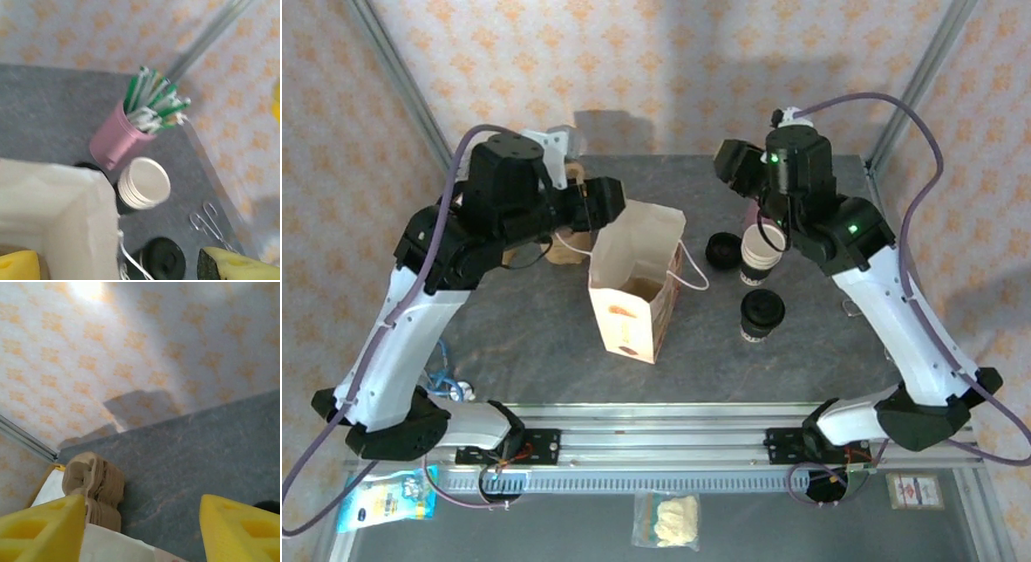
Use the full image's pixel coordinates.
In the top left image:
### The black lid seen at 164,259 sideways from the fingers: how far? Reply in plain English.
About 80 millimetres to the right, I think.

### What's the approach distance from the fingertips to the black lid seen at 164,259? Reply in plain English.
Around 286 millimetres forward.

